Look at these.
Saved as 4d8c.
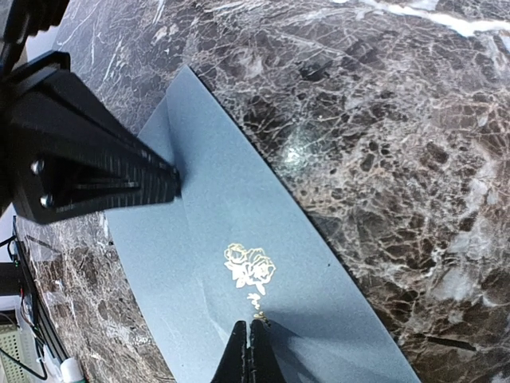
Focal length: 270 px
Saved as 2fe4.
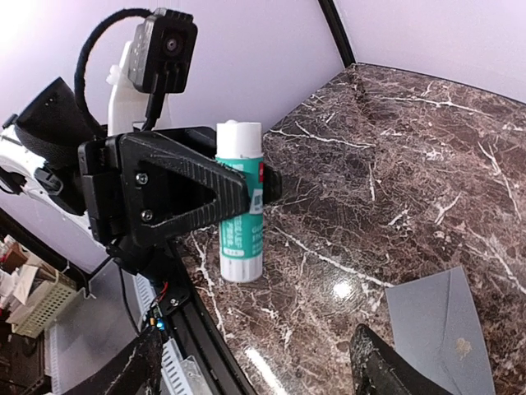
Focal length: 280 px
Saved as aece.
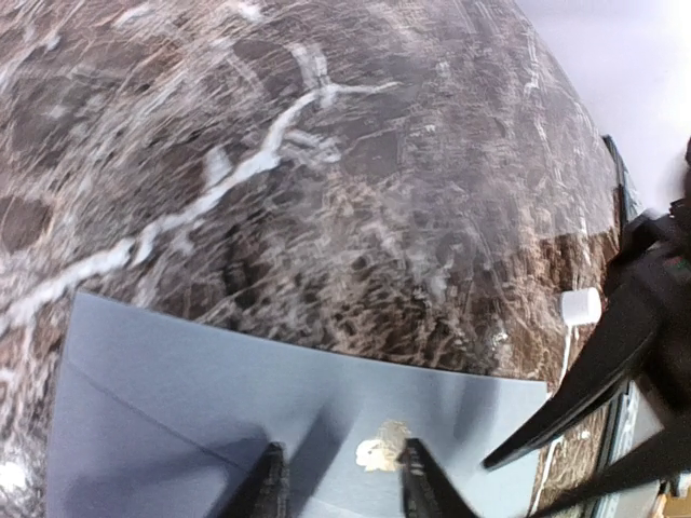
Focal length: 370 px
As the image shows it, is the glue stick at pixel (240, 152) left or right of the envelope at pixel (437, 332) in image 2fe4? Left
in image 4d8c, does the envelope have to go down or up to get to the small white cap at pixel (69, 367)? Down
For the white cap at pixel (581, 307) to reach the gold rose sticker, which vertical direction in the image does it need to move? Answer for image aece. Down
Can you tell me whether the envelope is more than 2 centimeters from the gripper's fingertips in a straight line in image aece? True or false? True
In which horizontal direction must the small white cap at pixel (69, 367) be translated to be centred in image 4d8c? Right
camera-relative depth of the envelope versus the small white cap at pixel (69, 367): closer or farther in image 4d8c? Closer
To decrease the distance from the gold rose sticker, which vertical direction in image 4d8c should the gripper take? Up
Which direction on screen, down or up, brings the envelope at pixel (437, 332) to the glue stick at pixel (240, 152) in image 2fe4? Up
